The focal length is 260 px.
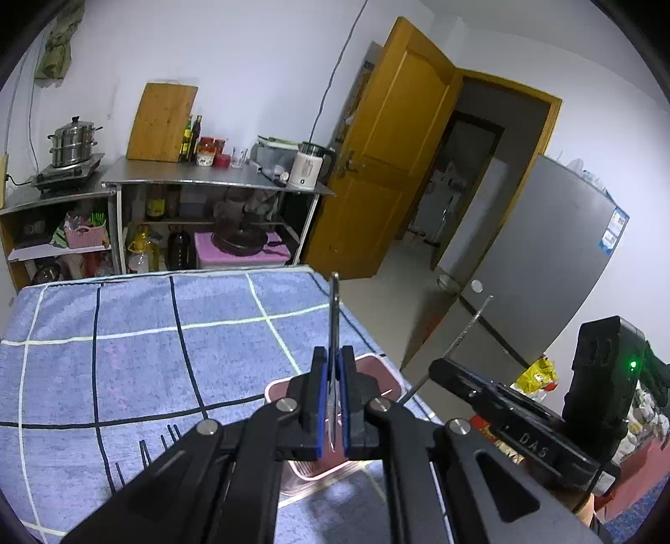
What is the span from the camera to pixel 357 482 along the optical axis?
0.27 meters

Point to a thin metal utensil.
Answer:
(334, 318)

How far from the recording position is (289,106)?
1.27 metres

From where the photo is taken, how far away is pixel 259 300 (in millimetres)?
509

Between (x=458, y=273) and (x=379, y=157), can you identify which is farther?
(x=458, y=273)

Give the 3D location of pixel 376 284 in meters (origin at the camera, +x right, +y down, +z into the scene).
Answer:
(0.385, -0.023, 2.206)

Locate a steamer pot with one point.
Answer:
[73,142]

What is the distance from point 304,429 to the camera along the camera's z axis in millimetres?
72

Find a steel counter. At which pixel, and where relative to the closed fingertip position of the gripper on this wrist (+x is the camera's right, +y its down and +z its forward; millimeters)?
(218, 176), offset (-530, -556, 915)

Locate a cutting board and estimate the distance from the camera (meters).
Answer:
(163, 121), 0.910 meters

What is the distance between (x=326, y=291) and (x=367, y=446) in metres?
0.54

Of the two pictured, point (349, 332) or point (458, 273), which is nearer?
point (349, 332)

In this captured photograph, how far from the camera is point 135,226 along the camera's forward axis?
3.513 ft

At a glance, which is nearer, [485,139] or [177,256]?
[177,256]

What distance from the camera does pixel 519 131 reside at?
182.9 centimetres

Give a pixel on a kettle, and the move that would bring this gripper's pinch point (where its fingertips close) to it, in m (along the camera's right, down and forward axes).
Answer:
(308, 165), offset (-0.113, -0.631, 1.032)

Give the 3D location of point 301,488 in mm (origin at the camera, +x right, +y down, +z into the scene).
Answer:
(-36, 245, 242)

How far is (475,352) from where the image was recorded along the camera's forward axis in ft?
3.37

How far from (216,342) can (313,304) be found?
8.96 inches

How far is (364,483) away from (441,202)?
396.8 centimetres

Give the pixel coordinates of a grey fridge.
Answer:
(545,260)

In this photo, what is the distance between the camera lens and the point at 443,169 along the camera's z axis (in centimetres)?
313.1

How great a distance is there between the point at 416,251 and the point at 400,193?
1.72 metres
